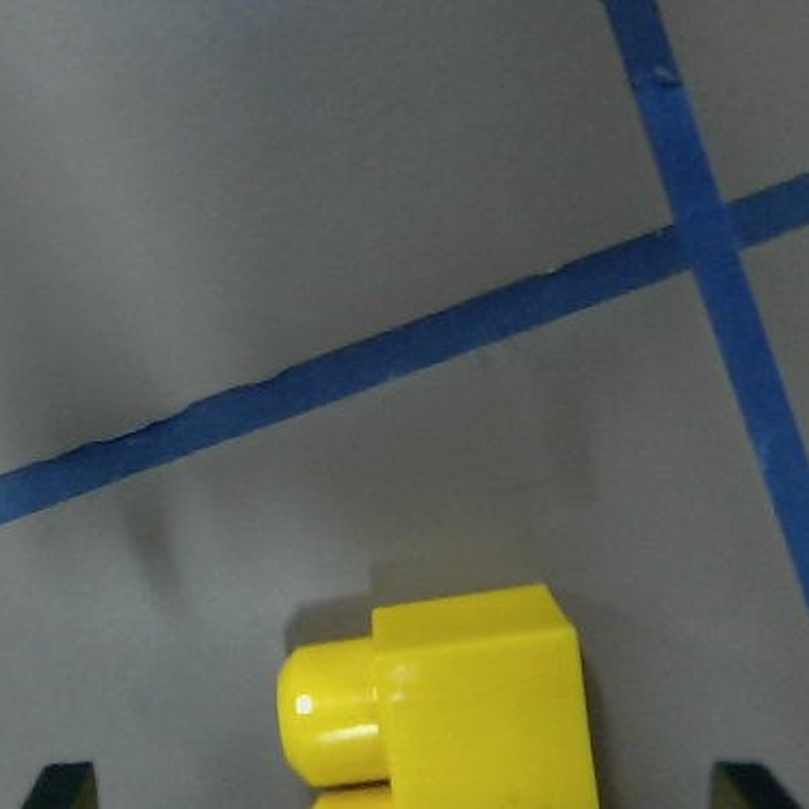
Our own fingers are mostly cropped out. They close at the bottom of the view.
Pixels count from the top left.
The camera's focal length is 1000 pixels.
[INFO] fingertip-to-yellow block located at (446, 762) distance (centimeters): 3
